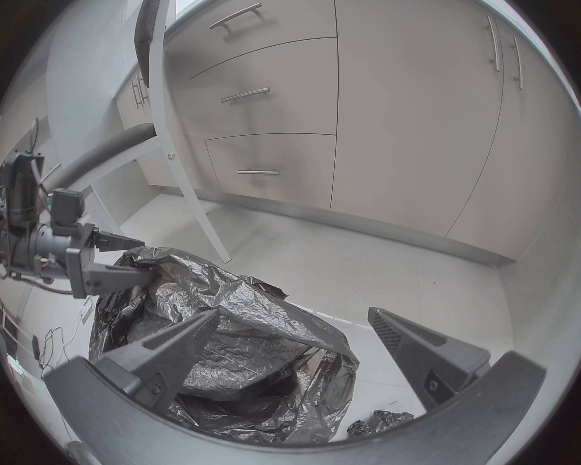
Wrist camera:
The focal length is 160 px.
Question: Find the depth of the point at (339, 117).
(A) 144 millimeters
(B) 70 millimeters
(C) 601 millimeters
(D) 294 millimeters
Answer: D

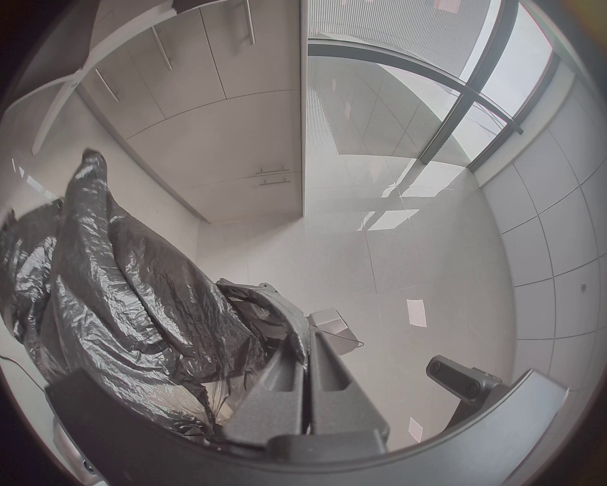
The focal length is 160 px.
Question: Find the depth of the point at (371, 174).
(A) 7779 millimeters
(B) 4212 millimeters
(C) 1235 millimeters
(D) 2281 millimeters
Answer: C

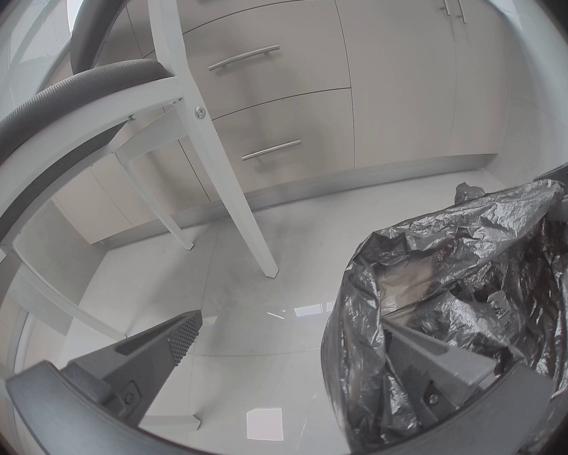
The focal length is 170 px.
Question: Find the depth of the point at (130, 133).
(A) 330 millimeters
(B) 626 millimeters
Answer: A

